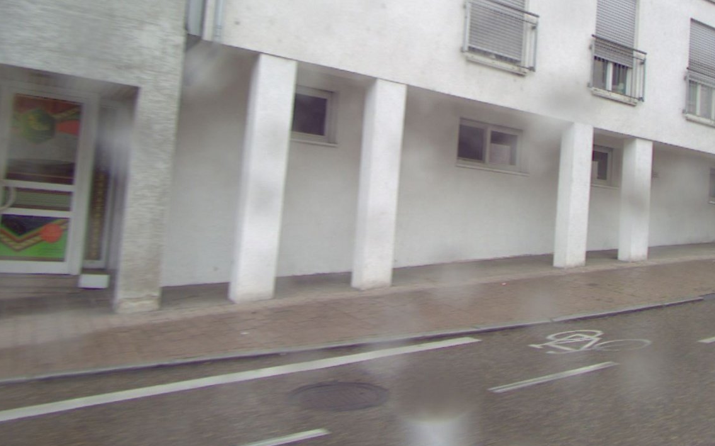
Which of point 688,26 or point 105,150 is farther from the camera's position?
point 688,26

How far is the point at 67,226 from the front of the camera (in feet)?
30.2

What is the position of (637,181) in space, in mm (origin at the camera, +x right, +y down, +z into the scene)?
(5821, -825, 12535)

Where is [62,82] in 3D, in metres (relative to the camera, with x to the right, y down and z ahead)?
(-4.22, -1.95, 9.02)

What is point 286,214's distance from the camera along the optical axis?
10337 millimetres

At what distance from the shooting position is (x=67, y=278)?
918cm

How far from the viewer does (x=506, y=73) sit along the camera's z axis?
10.5m

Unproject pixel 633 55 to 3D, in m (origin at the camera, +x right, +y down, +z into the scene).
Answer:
(5.67, -3.32, 12.22)

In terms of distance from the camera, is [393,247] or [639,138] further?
[639,138]

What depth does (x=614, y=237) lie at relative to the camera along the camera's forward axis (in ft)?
41.4

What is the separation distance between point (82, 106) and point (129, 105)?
2.12 ft

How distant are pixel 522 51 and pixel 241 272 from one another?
6.15 meters

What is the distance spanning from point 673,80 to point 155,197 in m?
11.0

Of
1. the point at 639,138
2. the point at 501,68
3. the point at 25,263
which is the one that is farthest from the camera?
the point at 639,138

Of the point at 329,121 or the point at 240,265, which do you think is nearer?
the point at 240,265

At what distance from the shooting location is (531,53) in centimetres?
1071

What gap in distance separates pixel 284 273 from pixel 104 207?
9.62 ft

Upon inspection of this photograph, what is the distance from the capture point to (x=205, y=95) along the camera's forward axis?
9568 mm

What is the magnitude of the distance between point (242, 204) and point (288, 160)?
7.09 ft

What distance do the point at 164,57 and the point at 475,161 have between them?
6648 millimetres

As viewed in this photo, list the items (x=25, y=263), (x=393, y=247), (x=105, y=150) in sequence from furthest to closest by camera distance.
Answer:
(x=393, y=247), (x=105, y=150), (x=25, y=263)

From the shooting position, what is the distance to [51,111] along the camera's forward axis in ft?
29.5

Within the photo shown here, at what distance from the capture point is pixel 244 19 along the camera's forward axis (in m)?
8.13
